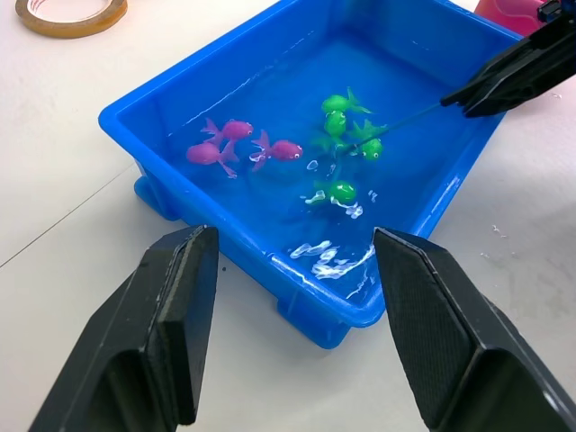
which one closer to camera, the point at (221, 115) or the point at (186, 368)? Reply in plain English.
The point at (186, 368).

Need depth of the point at (331, 124) from the camera. Measure in m. Reply in plain English.
0.280 m or so.

The point at (389, 67) is how far from the camera in m? Reply in plain English.
Roughly 0.335 m.

What's the depth to the point at (321, 58) in m? Reply in plain English.
Maybe 0.328 m.

Estimate how far from the lens the point at (535, 157) is. Measure in m. Reply in plain English.
Estimated at 0.329 m.

Please report the distance between the lens and the point at (49, 94). Measure in m. Reply in plain English.
Roughly 0.335 m.

